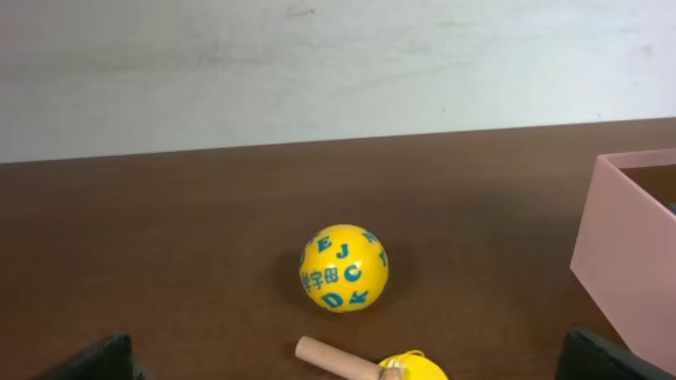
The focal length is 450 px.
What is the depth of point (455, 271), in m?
0.372
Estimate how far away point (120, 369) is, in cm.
8.9
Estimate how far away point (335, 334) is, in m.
0.319
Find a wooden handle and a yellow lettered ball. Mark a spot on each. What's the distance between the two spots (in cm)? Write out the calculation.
Wooden handle: pixel (361, 372), depth ~ 27.5 cm
Yellow lettered ball: pixel (343, 264), depth ~ 30.2 cm
Offset in the image plane ~ 6.4 cm
Depth offset = 30.2 - 27.5 = 2.7 cm
Straight-line distance = sqrt(offset in the image plane**2 + depth offset**2) = sqrt(6.4**2 + 2.7**2) = 6.9 cm
